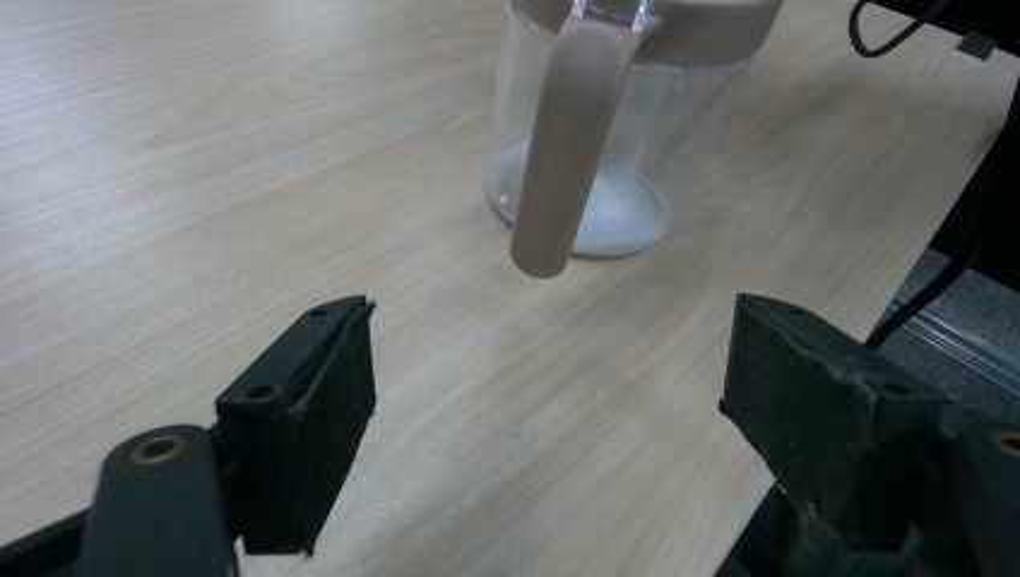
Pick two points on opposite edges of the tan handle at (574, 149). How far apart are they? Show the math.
Actual size ≈ 1.7 cm
Opposite edges: (533, 134), (598, 158)
Apparent size = sqrt((598 - 533)^2 + (158 - 134)^2) = 69 px
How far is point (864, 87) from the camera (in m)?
0.326
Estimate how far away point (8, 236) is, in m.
0.171
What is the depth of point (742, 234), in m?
0.219
